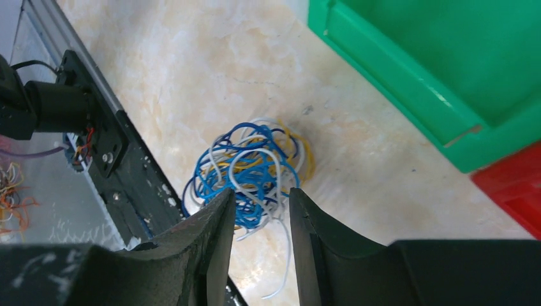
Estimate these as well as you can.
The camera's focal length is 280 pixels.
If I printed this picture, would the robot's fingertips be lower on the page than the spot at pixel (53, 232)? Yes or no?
No.
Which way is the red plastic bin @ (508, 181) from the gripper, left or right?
I'm going with right.
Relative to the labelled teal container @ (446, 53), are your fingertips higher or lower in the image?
In the image, the fingertips appear lower than the labelled teal container @ (446, 53).
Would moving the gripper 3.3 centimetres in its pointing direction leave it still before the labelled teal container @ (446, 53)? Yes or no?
Yes.
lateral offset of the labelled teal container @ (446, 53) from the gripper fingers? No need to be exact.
Roughly 10 centimetres to the right for the labelled teal container @ (446, 53).
